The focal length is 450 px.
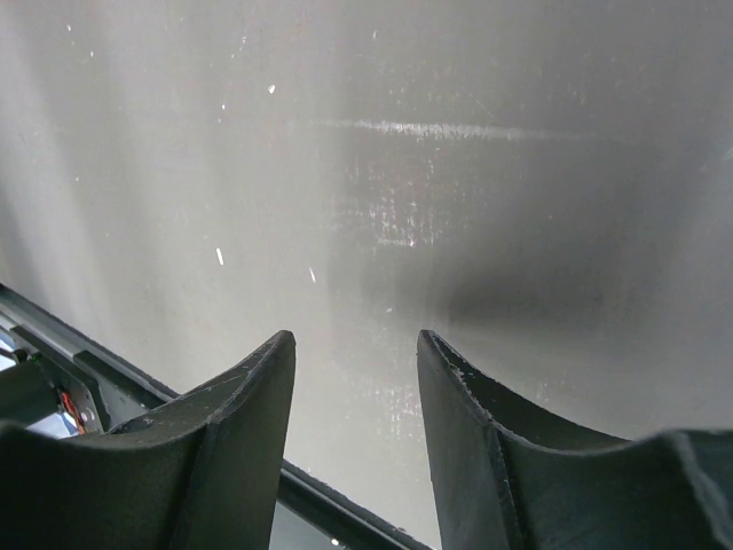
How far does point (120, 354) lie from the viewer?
1.166 feet

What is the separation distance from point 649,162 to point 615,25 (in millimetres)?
31

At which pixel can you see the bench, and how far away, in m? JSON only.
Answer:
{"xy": [481, 149], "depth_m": 0.125}

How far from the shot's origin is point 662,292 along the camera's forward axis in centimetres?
11.0

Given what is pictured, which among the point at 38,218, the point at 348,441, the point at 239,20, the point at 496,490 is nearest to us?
the point at 496,490

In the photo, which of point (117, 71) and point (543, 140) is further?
point (117, 71)

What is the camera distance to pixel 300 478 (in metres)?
0.256

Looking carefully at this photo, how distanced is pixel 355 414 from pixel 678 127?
0.158 meters

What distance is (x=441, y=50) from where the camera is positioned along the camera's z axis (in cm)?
12.2

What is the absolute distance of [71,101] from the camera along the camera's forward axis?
25.6cm

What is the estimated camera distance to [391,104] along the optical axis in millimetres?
137

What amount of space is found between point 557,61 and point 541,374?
8.8 cm

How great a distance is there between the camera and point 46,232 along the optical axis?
1.172 feet

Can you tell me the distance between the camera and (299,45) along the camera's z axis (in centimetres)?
14.9

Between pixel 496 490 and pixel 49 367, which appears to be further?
pixel 49 367

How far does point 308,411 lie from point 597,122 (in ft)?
0.580

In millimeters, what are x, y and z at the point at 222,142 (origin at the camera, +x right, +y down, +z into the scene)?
(-61, -58, 190)

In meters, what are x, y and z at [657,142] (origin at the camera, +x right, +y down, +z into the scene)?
(0.066, -0.031, 0.100)
